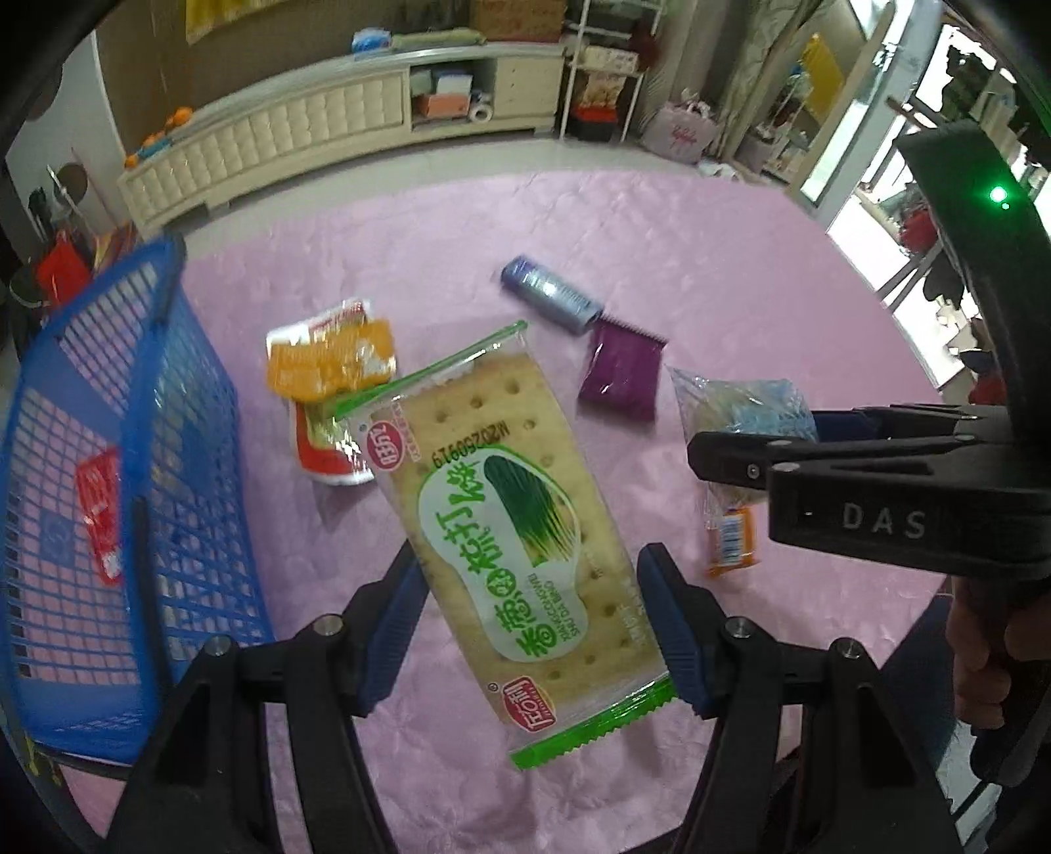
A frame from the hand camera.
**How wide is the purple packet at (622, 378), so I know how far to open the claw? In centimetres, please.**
4.6cm.

